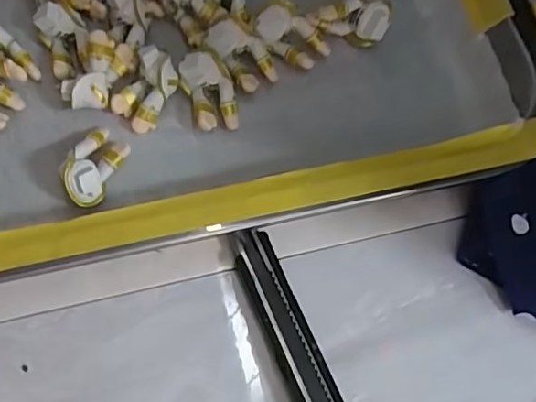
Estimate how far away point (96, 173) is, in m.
0.193
